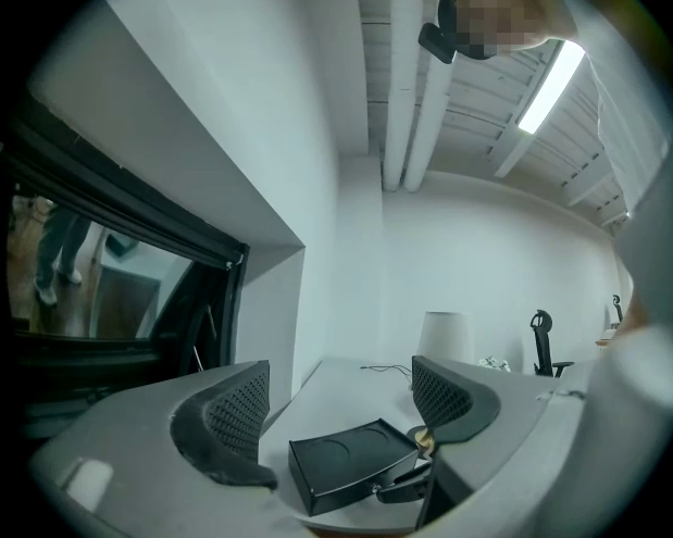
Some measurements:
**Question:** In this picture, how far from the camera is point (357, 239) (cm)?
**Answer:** 125.2cm

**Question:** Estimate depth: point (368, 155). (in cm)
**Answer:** 140.6cm

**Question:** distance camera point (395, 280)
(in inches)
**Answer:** 49.0in

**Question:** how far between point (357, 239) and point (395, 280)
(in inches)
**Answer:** 17.4in

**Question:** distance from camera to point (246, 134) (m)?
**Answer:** 0.250m

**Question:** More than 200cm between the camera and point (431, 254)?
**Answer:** Nope

